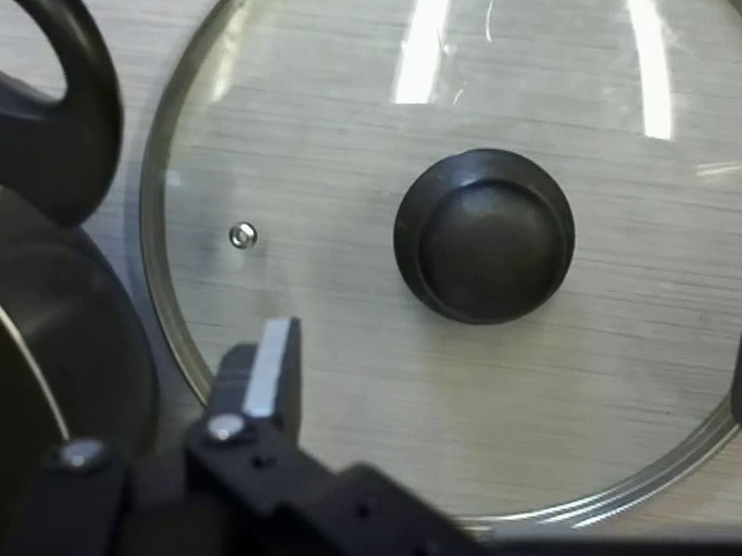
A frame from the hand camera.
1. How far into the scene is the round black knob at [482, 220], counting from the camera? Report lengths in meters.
0.235
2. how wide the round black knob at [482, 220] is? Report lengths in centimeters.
5.5
